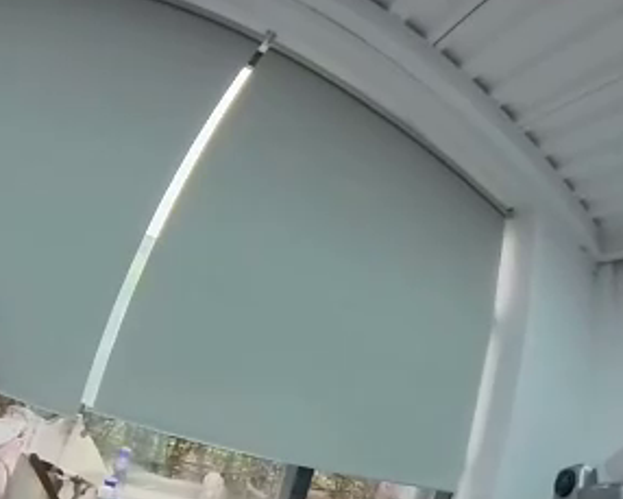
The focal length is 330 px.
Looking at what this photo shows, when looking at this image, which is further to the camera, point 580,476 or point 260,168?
point 260,168

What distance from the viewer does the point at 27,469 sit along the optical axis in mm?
603

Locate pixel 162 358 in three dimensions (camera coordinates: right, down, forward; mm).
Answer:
(-509, 340, 1017)

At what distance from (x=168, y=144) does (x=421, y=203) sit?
48.29 inches

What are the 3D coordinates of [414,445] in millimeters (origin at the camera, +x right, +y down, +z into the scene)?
(486, 880, 1283)

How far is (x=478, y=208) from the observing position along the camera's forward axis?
199.5 centimetres

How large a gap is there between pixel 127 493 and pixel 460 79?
2637 millimetres

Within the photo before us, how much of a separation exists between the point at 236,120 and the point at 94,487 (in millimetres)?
1507

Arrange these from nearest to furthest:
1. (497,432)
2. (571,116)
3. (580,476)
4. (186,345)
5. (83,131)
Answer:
1. (580,476)
2. (186,345)
3. (83,131)
4. (497,432)
5. (571,116)

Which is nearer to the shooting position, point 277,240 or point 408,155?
point 277,240

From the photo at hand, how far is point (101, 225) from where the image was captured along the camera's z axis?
3.568 feet

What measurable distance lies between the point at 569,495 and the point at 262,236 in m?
1.256

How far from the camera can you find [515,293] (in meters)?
1.771

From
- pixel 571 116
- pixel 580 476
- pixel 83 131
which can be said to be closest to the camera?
pixel 580 476

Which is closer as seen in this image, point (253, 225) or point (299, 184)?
point (253, 225)

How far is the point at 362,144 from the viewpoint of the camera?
5.594ft

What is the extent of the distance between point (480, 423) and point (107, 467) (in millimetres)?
1856

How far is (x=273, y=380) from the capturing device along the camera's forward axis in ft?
3.725

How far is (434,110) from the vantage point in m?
1.807

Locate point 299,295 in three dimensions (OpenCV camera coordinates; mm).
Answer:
(-48, 176, 1295)

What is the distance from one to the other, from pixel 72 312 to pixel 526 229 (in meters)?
2.405

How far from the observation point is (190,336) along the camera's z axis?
3.539ft

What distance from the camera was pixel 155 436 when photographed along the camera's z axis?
4.096 feet
